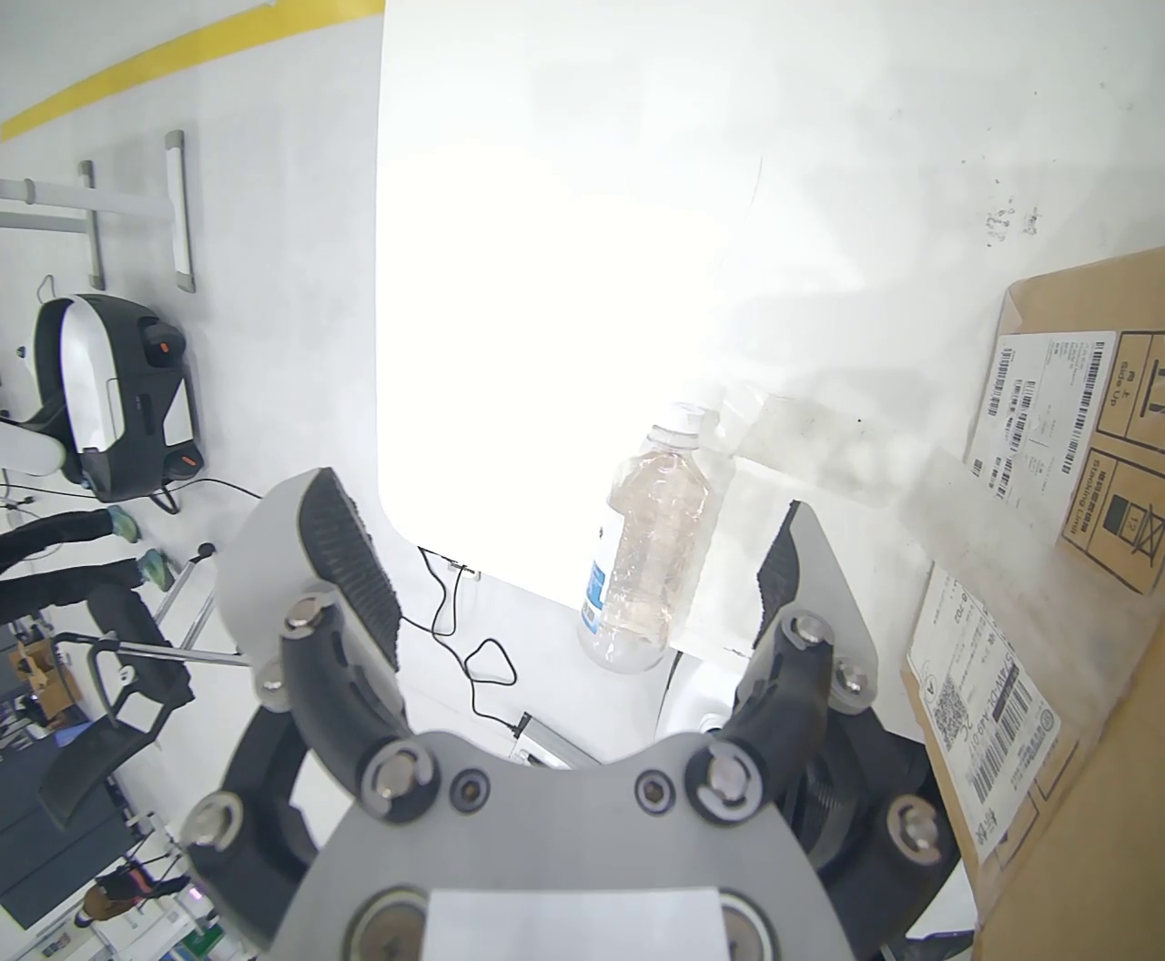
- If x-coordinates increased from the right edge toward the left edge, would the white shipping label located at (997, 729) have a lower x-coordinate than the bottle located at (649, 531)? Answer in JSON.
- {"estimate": "yes"}
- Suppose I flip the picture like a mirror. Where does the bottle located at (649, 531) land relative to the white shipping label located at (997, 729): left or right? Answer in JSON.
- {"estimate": "right"}
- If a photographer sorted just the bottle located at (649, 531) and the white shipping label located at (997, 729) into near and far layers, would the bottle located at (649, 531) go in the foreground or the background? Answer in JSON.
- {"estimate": "the background"}
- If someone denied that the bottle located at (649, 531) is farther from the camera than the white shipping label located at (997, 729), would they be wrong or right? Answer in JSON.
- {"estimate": "wrong"}
